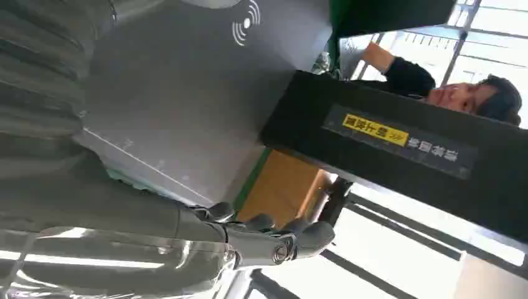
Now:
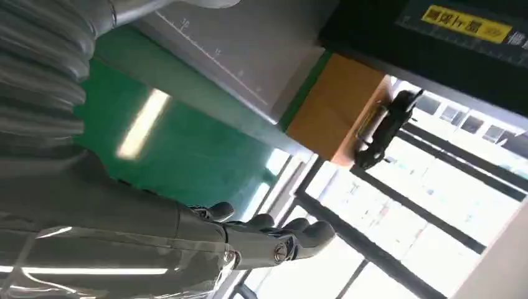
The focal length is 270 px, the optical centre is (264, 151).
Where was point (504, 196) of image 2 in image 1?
[445, 258]
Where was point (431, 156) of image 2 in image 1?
[377, 224]
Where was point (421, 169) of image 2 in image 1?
[370, 238]
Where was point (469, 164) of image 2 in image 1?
[411, 229]
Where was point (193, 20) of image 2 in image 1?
[136, 139]
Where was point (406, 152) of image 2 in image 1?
[355, 223]
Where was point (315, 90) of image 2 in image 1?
[260, 180]
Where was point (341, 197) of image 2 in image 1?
[299, 274]
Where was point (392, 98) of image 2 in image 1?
[331, 182]
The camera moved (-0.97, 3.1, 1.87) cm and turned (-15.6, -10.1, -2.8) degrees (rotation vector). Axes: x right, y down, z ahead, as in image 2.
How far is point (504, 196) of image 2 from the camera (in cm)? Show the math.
In image 1: (445, 258)
Lens distortion: small
Corrected for the turn = (445, 258) rotated by (15.6, 10.1, 2.8) degrees = (501, 199)
Disparity in x = 501 − 504 = -3 px, too small to triangulate
Estimated depth ≈ 242.4 cm
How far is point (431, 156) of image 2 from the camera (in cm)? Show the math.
In image 1: (377, 224)
Lens distortion: small
Corrected for the turn = (377, 224) rotated by (15.6, 10.1, 2.8) degrees = (430, 159)
Disparity in y = 159 − 156 = 3 px, too small to triangulate
Estimated depth ≈ 277.2 cm
